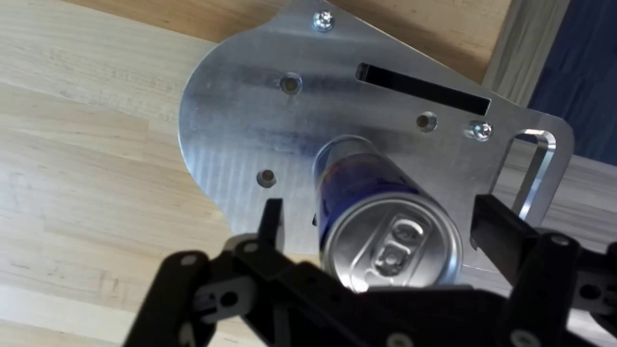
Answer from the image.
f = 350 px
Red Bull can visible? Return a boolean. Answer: true
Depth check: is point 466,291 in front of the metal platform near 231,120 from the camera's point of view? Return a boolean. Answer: true
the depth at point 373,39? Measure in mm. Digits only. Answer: 237
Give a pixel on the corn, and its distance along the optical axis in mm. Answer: not in the image
